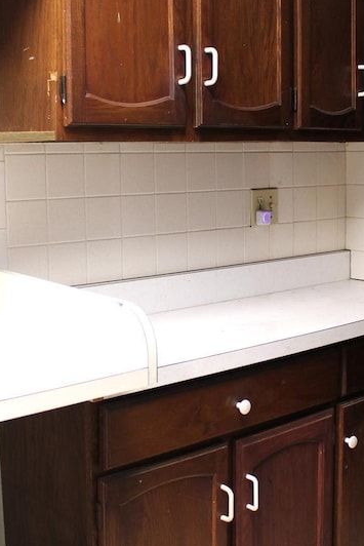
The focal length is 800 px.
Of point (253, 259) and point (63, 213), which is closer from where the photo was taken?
point (63, 213)

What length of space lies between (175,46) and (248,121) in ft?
0.95

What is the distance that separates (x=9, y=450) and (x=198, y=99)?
977 mm

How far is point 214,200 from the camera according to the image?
7.97 feet

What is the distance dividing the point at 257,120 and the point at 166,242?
1.57 feet

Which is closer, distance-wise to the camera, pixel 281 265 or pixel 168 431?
pixel 168 431

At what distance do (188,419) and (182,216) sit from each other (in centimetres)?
76

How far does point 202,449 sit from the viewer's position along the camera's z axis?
182 centimetres

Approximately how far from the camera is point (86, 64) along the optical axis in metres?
1.70

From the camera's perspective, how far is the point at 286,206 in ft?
8.63

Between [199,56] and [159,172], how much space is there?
0.47 metres

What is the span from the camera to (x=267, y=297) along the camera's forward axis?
248 cm

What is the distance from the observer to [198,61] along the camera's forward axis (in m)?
1.89

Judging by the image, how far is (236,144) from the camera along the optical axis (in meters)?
2.47

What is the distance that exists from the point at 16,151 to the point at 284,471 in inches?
41.0

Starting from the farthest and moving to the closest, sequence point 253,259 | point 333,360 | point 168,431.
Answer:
point 253,259 > point 333,360 > point 168,431

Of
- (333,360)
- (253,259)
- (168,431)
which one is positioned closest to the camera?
(168,431)

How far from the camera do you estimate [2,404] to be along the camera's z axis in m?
1.29

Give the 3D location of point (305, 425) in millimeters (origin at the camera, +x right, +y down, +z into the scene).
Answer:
(310, 382, 2033)

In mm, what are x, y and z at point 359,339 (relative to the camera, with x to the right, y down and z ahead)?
(477, 177, 2155)

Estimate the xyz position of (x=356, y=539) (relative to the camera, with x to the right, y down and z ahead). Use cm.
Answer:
(48, 73, 224)

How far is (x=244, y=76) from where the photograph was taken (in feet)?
6.56

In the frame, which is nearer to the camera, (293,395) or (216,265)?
(293,395)
